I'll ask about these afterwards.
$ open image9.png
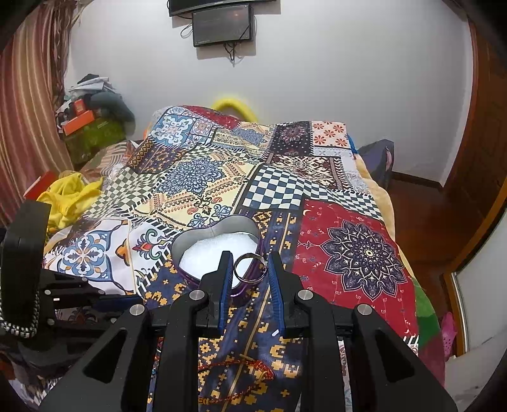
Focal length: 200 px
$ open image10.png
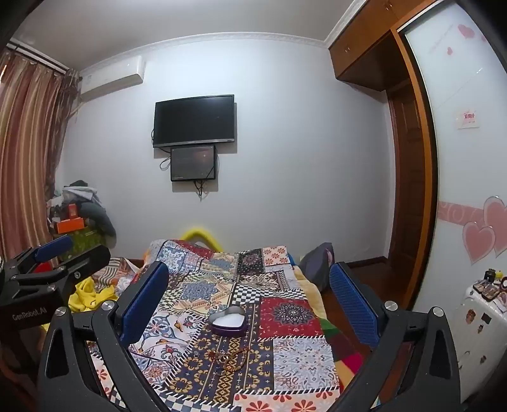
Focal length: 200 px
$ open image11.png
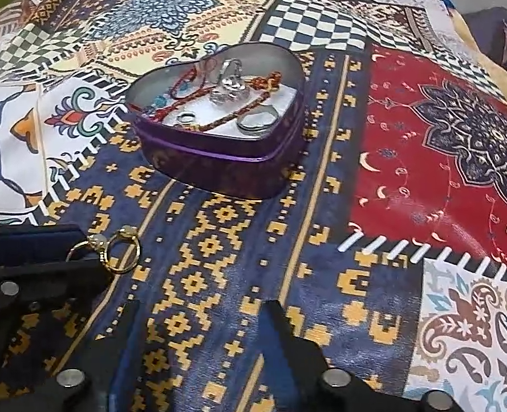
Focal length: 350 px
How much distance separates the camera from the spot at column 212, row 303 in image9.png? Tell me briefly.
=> Roughly 3in from the viewpoint.
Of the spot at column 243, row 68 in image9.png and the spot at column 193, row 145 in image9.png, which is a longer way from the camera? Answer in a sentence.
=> The farther one is the spot at column 243, row 68 in image9.png.
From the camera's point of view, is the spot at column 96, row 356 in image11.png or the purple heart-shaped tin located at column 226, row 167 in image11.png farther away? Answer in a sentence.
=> The purple heart-shaped tin located at column 226, row 167 in image11.png lies farther out.
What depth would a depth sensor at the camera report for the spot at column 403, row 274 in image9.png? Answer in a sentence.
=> It's about 7in away.
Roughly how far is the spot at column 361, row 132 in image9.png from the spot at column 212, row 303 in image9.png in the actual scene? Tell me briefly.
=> Looks like 60in.
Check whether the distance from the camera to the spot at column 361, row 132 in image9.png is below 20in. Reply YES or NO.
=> NO
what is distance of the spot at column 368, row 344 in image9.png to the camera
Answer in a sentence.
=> The depth is 2in.
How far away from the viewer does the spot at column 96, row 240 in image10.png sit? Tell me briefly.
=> Close to 57in.
